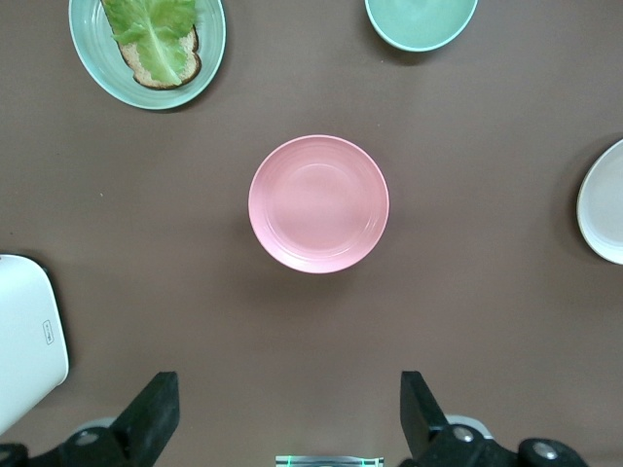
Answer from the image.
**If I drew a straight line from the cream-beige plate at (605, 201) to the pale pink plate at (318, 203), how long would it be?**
Somewhere around 41.3 cm.

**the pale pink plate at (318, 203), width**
My estimate is 19.7 cm.

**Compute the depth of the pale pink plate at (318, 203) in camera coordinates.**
The depth is 55.6 cm.

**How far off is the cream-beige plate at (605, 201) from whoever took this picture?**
Its depth is about 53.7 cm.

